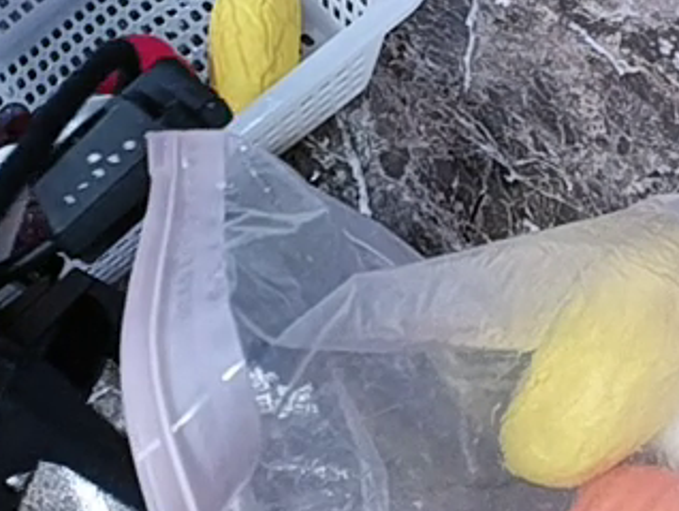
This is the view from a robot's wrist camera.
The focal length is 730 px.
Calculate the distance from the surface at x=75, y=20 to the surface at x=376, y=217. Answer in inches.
My estimate is 9.3 in.
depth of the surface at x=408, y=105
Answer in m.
0.384 m from the camera.
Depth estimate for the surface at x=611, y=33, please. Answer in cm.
The depth is 37.7 cm.
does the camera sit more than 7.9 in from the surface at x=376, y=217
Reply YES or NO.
YES.
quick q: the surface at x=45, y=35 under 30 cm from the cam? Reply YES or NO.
NO.
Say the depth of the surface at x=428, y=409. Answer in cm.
About 27.6 cm from the camera.
